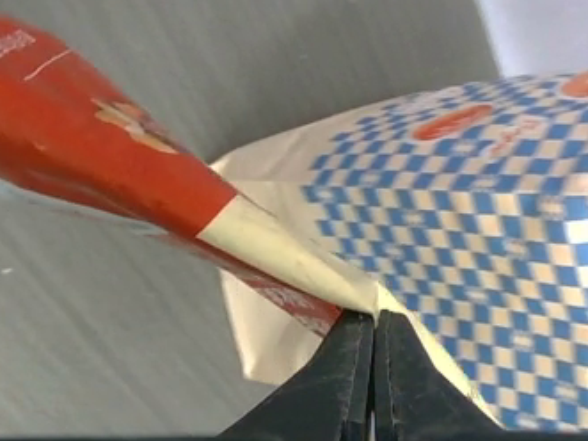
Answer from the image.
Quick one: the spot at (80, 235) or the bag at (521, 239), which is farther out from the camera?
1. the bag at (521, 239)
2. the spot at (80, 235)
2. the spot at (80, 235)
I need to know: is the spot at (562, 269) nearer the camera than the spot at (160, 171) is?
1. No
2. Yes
1. No
Can you tell me whether the spot at (244, 127) or the spot at (285, 425) is closer to the camera?
1. the spot at (244, 127)
2. the spot at (285, 425)
2. the spot at (285, 425)
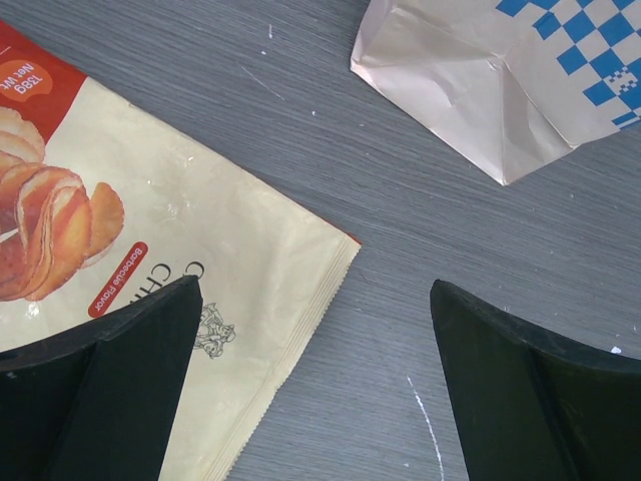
Quick one: the spot at (49, 62) or the spot at (295, 104), which is farther out from the camera?
1. the spot at (49, 62)
2. the spot at (295, 104)
2. the spot at (295, 104)
I need to know: is the spot at (363, 181) nearer the camera than the cream-and-red chip packet at (180, 220) is?
1. No
2. Yes
1. No
Can you tell me whether the spot at (240, 296) or the spot at (457, 201) is closer to the camera?
1. the spot at (457, 201)
2. the spot at (240, 296)
2. the spot at (240, 296)
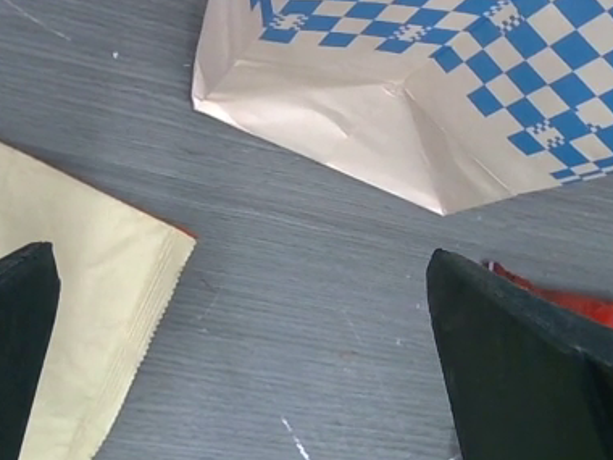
Quick one: the spot at (478, 70) or the spot at (78, 136), which is farther out from the camera?
1. the spot at (478, 70)
2. the spot at (78, 136)
2. the spot at (78, 136)
